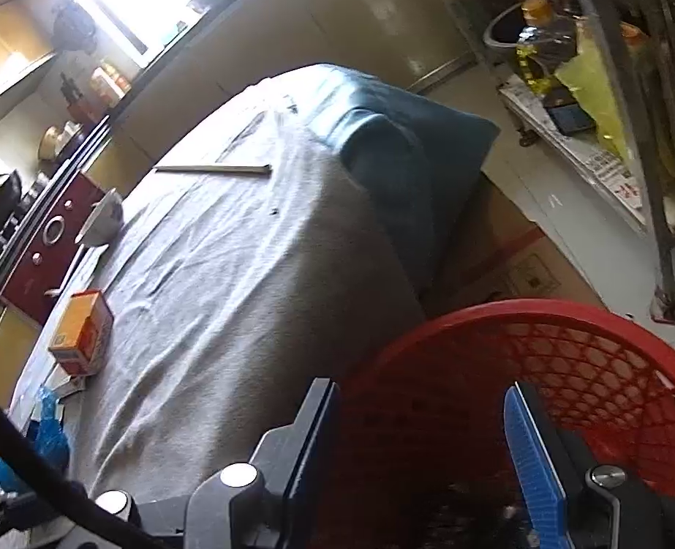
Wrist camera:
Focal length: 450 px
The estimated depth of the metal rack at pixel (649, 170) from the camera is 0.44 m.
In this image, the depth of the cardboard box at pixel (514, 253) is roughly 0.41 m.
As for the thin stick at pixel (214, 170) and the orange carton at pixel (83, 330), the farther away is the thin stick.
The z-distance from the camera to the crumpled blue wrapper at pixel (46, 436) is 0.37 m.
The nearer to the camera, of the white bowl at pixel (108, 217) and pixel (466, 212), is pixel (466, 212).
